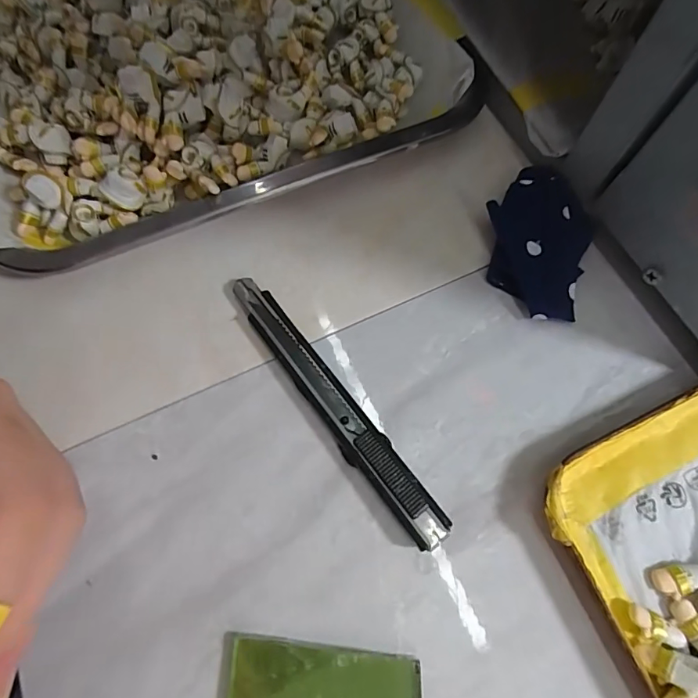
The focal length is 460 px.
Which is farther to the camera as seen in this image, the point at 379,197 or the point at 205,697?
the point at 379,197

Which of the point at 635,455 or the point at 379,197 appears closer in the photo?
the point at 635,455

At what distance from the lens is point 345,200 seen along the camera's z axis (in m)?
0.225

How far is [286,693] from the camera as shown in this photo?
162mm

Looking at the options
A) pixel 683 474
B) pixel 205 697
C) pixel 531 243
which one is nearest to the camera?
pixel 205 697

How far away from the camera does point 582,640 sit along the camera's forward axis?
171 millimetres

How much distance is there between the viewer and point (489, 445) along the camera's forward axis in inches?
7.59

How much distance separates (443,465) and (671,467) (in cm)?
8.8

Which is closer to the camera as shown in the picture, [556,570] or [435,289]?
[556,570]

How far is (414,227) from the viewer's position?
0.731 ft

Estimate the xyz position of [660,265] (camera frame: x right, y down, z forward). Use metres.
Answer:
(0.130, -0.035, 0.194)

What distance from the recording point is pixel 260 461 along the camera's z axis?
191mm

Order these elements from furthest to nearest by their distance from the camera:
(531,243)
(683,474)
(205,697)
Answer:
(531,243)
(683,474)
(205,697)

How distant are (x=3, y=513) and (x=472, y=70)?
257 mm

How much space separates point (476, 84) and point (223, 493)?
22.6 centimetres

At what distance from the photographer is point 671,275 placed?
0.628ft

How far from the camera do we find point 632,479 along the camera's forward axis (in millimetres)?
186

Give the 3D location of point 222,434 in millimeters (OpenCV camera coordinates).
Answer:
(-53, 35, 195)

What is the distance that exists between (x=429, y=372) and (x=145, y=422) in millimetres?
122

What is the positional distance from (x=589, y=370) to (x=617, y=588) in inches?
3.24

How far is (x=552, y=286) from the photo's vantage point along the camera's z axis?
209 millimetres

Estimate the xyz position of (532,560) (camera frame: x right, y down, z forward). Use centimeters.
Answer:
(6.8, 7.8, 18.0)
